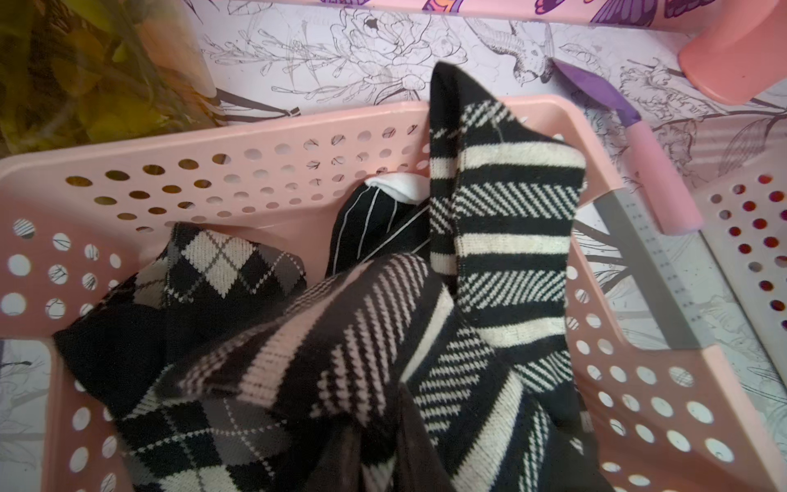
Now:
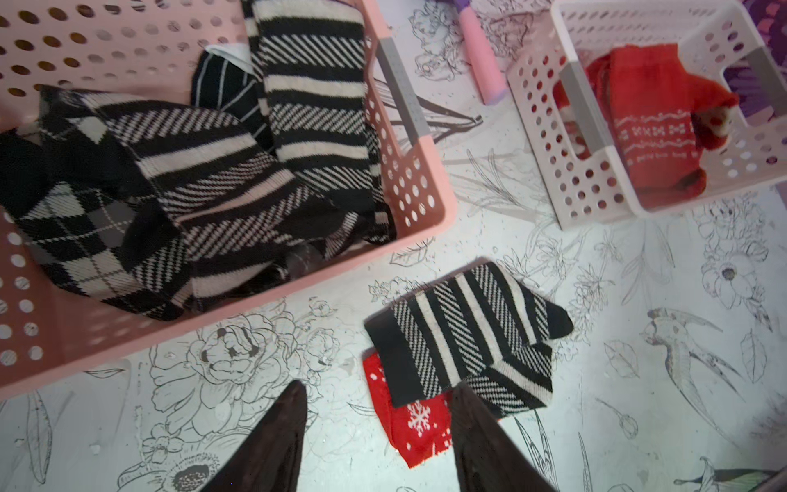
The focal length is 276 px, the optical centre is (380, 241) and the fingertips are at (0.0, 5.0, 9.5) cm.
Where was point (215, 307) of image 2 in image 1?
out of view
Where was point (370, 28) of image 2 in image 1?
[594, 173]
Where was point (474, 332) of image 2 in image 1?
out of view
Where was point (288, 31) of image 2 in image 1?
[493, 179]
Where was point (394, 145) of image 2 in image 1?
[608, 317]
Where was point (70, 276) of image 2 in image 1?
out of view
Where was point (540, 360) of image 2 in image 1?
out of view
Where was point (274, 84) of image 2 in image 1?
[470, 246]
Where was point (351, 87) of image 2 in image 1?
[554, 241]
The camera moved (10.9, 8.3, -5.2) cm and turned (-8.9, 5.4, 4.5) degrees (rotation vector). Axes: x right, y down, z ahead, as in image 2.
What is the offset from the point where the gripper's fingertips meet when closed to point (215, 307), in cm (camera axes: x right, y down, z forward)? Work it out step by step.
Same point in image 1: out of view, so can't triangulate
Depth ≈ 16.3 cm
Right of the camera ≈ -9.7 cm
Down from the camera ≈ 3.7 cm
From the fingertips = (right, down, depth) - fingertips = (-9.7, 3.7, 16.3) - (0.0, 5.0, 9.5) = (-9.7, -1.3, 6.8) cm
Between the fingers? no
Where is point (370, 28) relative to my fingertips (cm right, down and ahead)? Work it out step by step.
Same point in image 1: (594, 173)
Lens distortion: small
With the camera's turn undone = (594, 173) rotated by (8.9, -5.4, -4.5) degrees = (558, 116)
Disparity in x = 558 - 370 = 188 px
Pixels from centre = 558 - 380 = 178 px
Depth = (focal length * move right - pixels from centre * move ahead) / disparity = (276 * 10.9 - 178 * (-5.2)) / 188 = (3008.4 - (-925.6)) / 188 = 3934 / 188 = 20.9 cm
Right of the camera ≈ -0.7 cm
Down from the camera ≈ -15.0 cm
From the fingertips = (right, down, depth) - fingertips = (-0.7, -15.0, 20.9) - (0.0, 5.0, 9.5) = (-0.7, -20.0, 11.4) cm
Between the fingers? no
